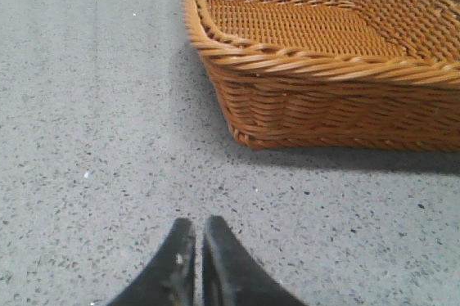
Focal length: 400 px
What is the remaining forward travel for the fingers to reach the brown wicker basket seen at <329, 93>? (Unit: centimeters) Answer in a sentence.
Looking down the gripper's axis, the fingertips are behind the brown wicker basket seen at <329, 93> by 9.3cm.
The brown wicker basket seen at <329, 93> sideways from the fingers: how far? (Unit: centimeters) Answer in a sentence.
Seen from the wrist camera, the brown wicker basket seen at <329, 93> is offset from the fingertips by 6.4cm to the right.
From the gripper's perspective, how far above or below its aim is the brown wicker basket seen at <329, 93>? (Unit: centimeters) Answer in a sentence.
In the gripper frame, the vertical correction needed to align with the brown wicker basket seen at <329, 93> is 2.9cm up.
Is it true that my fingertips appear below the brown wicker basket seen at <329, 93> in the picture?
Yes.
